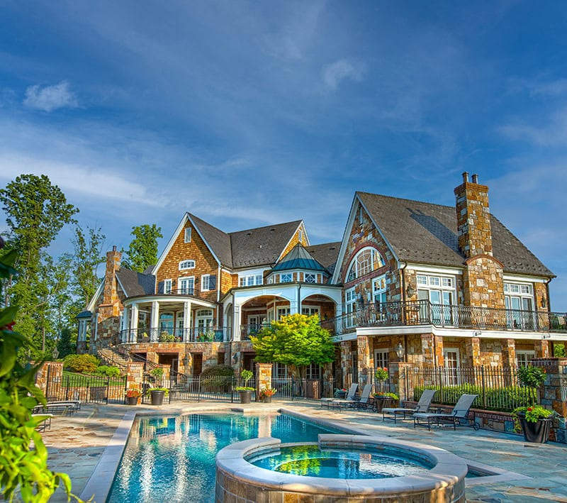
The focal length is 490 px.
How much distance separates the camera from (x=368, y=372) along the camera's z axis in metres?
21.6

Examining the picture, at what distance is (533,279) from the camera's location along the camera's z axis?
27.5 metres

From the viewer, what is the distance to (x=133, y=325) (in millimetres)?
34500

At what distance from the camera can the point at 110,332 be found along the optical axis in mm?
38562

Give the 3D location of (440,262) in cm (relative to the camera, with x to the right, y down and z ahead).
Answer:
(780, 56, 2441)

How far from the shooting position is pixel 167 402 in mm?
21641

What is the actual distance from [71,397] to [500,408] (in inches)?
670

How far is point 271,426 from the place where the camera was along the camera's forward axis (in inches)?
614

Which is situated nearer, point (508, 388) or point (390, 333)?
point (508, 388)

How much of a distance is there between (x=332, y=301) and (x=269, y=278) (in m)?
4.86

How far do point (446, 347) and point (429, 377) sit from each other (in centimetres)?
563

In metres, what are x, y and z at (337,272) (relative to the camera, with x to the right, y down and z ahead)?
(3.42, 1.31, 31.41)

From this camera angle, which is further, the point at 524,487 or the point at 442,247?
the point at 442,247

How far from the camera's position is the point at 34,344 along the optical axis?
73.1 inches

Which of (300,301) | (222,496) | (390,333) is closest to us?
(222,496)

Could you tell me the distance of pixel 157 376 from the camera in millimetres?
25562

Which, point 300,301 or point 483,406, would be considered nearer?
point 483,406

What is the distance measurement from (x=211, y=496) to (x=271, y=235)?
104ft

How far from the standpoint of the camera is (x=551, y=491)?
283 inches

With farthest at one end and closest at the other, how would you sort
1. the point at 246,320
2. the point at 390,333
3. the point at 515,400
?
the point at 246,320 > the point at 390,333 > the point at 515,400

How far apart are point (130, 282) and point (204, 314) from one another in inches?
326

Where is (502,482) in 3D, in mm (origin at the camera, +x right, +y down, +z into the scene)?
(3454, 3638, 7758)

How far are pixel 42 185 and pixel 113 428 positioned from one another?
3236 centimetres
